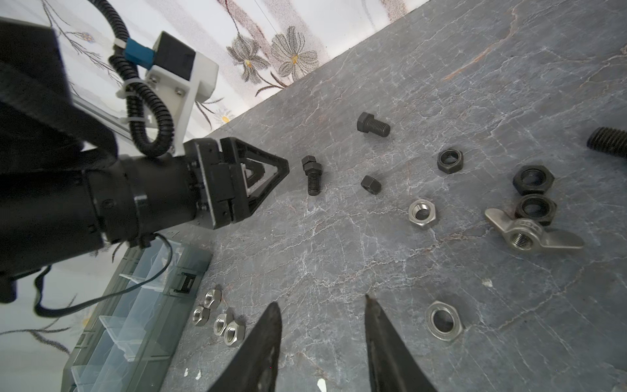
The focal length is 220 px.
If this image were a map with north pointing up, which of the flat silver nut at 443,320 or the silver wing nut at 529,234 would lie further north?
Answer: the silver wing nut
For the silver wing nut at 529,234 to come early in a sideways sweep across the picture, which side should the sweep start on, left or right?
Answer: right
